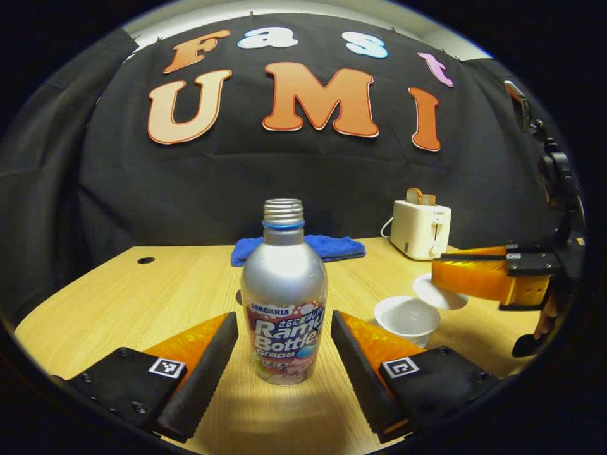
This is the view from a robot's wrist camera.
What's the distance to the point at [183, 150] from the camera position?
0.480 m.
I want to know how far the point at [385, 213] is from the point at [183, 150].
0.703 m.
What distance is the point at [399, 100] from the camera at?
0.534 m.
